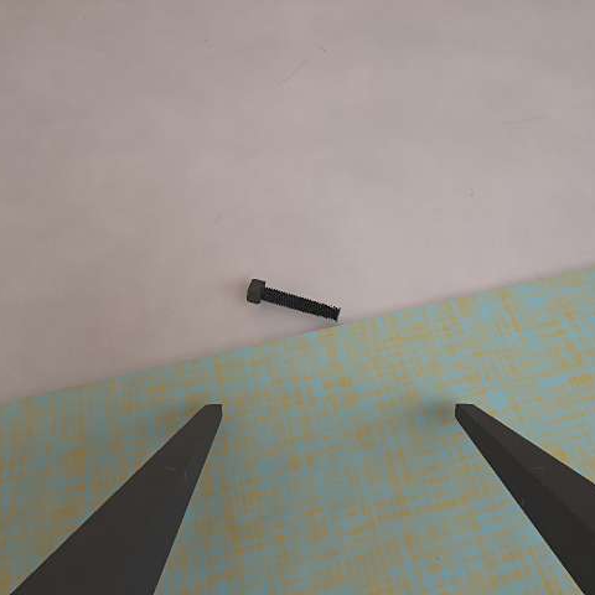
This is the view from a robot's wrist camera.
how far ahead along the gripper direction is the bolt at x=288, y=300
0.020m

how far ahead along the gripper direction is the spot at pixel x=259, y=367
0.010m

how far ahead along the gripper direction is the spot at pixel x=13, y=246
0.039m

Work out how far left or right the bolt at x=288, y=300 is from the claw.
Left by 0.015m

Right or left: which way to slide the gripper toward the spot at pixel x=259, y=367?
Left

Does the spot at pixel x=13, y=246 lie left or right of the jaws?
Left

